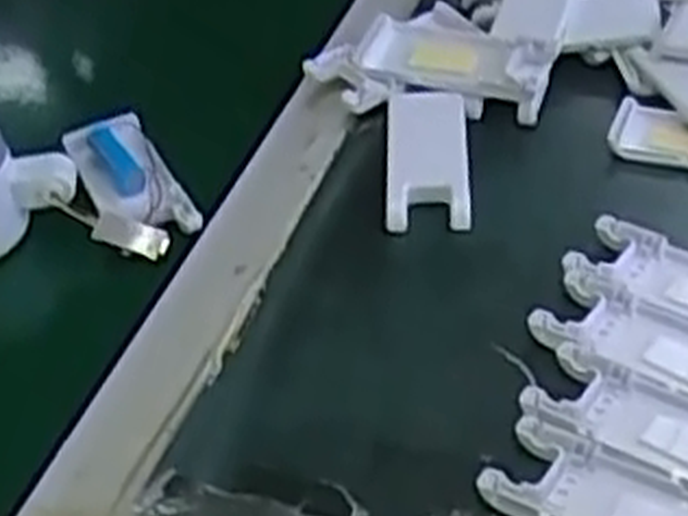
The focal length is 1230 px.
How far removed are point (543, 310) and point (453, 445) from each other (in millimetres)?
74

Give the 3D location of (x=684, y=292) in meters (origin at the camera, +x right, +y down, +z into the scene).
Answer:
(0.144, 0.015, 0.513)

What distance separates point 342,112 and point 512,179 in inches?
3.90

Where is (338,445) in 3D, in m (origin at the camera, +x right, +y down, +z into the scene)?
(-0.002, 0.072, 0.476)

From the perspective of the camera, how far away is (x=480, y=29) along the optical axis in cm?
66.9

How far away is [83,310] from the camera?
2.029ft

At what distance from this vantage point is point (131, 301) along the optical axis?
0.61 meters

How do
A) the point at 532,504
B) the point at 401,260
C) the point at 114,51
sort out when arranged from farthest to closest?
the point at 114,51 > the point at 401,260 > the point at 532,504

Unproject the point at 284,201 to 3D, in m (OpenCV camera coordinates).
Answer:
(-0.028, -0.027, 0.587)

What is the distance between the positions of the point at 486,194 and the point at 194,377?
0.17 m

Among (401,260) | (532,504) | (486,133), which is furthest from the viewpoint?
(486,133)

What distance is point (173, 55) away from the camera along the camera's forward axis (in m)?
1.46

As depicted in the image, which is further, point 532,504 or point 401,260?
point 401,260

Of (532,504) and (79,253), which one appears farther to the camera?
(79,253)

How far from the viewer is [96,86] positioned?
59.62 inches

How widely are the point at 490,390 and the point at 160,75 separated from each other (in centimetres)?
108.5

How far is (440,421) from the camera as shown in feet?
1.57

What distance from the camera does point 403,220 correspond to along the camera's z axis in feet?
1.87

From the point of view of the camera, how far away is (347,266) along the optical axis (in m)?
0.56

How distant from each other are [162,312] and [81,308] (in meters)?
0.11

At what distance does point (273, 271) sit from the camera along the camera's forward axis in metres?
0.55

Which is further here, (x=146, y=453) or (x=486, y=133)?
(x=486, y=133)

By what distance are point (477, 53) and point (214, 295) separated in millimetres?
204
